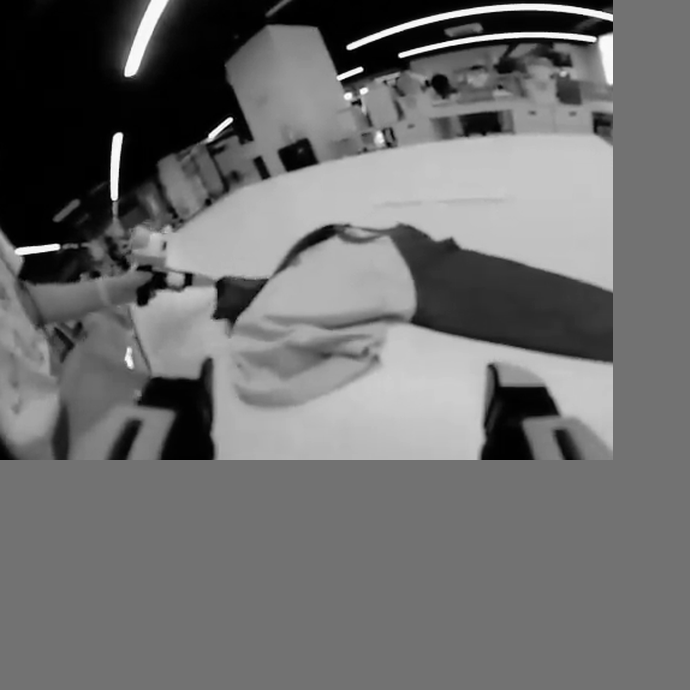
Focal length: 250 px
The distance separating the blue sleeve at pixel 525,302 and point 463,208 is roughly 26.1 centimeters.
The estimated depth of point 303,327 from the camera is 26.1 centimeters.
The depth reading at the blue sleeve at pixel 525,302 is 18.2 centimeters.
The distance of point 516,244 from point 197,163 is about 632.6 centimeters.
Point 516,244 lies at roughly 26.3 centimeters from the camera.
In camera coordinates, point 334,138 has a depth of 303.4 centimeters.
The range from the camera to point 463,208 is 40.6 centimeters.
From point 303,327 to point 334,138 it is 306.7 centimeters.
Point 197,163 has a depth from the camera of 560.1 centimeters.
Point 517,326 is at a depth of 16.7 centimeters.
